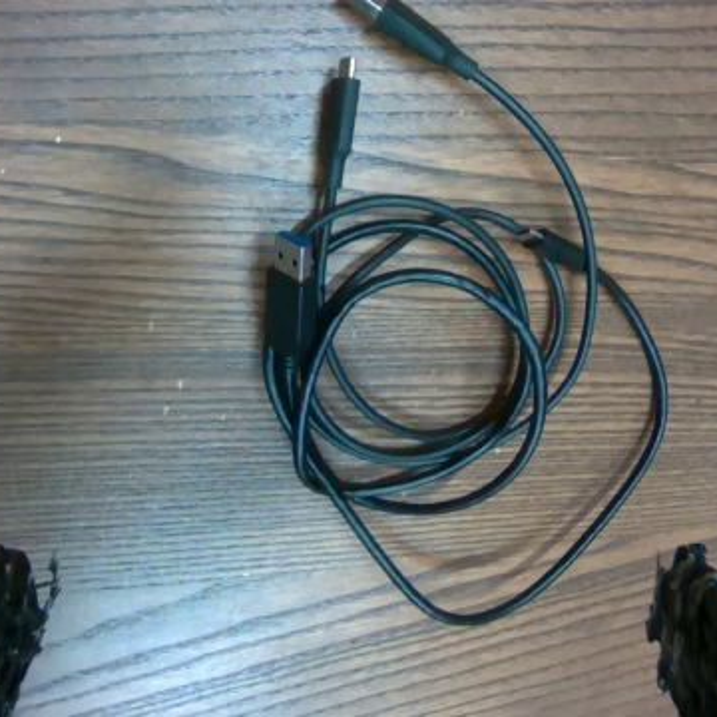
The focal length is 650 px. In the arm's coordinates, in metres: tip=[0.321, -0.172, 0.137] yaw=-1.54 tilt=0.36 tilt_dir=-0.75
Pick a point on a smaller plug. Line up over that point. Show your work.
Smaller plug: pixel (345, 80)
Spot straight below the gripper: (250, 373)
Gap right in the picture ≈ 0.032 m
Gap up in the picture ≈ 0.099 m
Picture right, in the arm's axes = (cos(yaw), sin(yaw)) = (cos(-1.54), sin(-1.54)) = (0.031, -1.000)
Picture up, in the arm's axes = (-sin(yaw), cos(yaw)) = (1.000, 0.031)
Move = gap right × picture right + gap up × picture up = 0.032 × (0.031, -1.000) + 0.099 × (1.000, 0.031) = (0.100, -0.029) m
Goal = tip + move = (0.321, -0.172) + (0.100, -0.029) = (0.421, -0.201) m
Distance to move = √(0.100² + (-0.029)²) = 0.104 m
Lined up before the move (within 0.02 m)? 0.104 ≥ 0.02, so no
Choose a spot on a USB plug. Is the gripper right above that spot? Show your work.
USB plug: pixel (291, 271)
Spot straight below the gripper: (250, 373)
Gap right in the picture ≈ 0.010 m
Gap up in the picture ≈ 0.039 m
Picture right, in the arm's axes = (cos(yaw), sin(yaw)) = (cos(-1.54), sin(-1.54)) = (0.031, -1.000)
Picture up, in the arm's axes = (-sin(yaw), cos(yaw)) = (1.000, 0.031)
Move = gap right × picture right + gap up × picture up = 0.010 × (0.031, -1.000) + 0.039 × (1.000, 0.031) = (0.039, -0.009) m
Goal = tip + move = (0.321, -0.172) + (0.039, -0.009) = (0.360, -0.181) m
Distance to move = √(0.039² + (-0.009)²) = 0.040 m
Lined up (within 0.02 m)? 0.040 ≥ 0.02, so no
